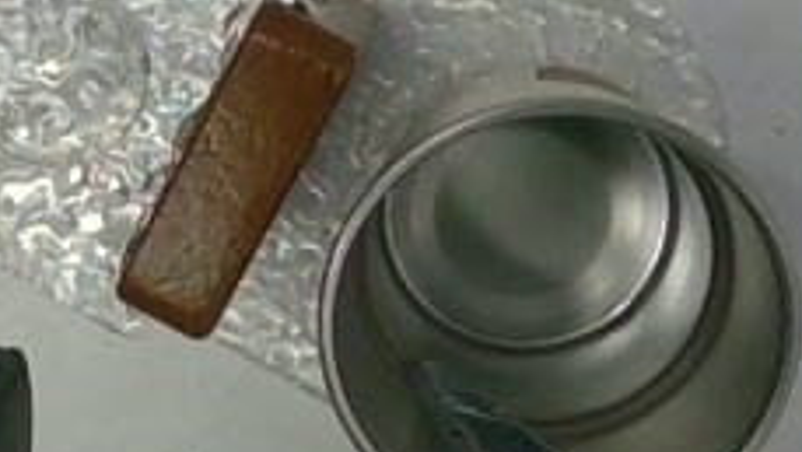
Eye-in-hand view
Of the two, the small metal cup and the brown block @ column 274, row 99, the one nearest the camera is the brown block.
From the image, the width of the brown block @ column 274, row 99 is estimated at 1.9 cm.
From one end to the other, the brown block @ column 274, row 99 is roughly 5.8 cm.
